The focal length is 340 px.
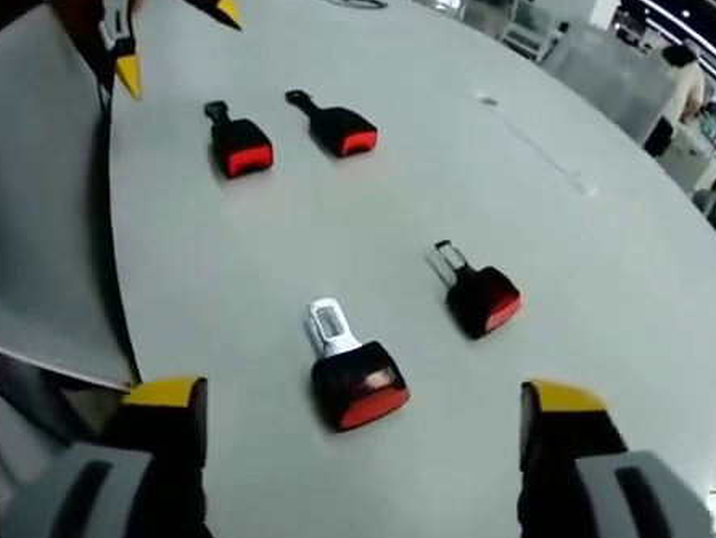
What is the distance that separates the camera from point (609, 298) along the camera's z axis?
0.309 m

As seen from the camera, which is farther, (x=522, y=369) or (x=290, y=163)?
(x=290, y=163)

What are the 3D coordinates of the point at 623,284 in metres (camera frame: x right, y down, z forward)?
(0.329, 0.028, 0.329)

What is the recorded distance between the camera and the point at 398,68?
0.541 m

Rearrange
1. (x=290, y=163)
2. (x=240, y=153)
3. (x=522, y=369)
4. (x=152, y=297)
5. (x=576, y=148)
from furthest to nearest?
(x=576, y=148), (x=290, y=163), (x=240, y=153), (x=522, y=369), (x=152, y=297)

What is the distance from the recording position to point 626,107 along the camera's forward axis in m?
0.702

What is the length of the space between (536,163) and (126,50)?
1.767 ft

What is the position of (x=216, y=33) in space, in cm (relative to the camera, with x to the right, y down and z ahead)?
(-29.4, -48.3, 53.8)

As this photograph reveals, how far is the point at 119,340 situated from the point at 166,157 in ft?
0.651

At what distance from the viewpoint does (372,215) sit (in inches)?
12.04

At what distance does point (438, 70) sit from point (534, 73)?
18.04 inches

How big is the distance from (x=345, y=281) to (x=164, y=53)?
21.67 inches

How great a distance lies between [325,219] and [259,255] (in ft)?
0.222

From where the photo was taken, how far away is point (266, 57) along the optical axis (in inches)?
18.90

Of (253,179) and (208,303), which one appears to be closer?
(208,303)

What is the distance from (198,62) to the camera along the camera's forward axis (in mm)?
442

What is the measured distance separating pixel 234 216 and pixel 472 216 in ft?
0.758

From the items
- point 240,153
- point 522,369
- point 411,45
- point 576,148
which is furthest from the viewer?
point 411,45

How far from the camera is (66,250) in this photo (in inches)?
8.17

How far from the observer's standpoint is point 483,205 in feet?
1.142

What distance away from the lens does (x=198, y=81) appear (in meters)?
0.402

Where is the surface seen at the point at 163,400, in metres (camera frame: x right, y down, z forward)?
(-0.052, 0.037, 0.076)
